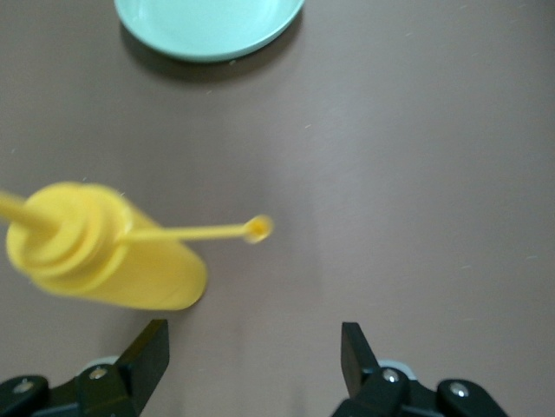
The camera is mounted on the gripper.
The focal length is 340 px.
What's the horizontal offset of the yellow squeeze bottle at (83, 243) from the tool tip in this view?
Left 6.4 centimetres.
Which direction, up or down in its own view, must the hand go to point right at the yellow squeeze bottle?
Up.
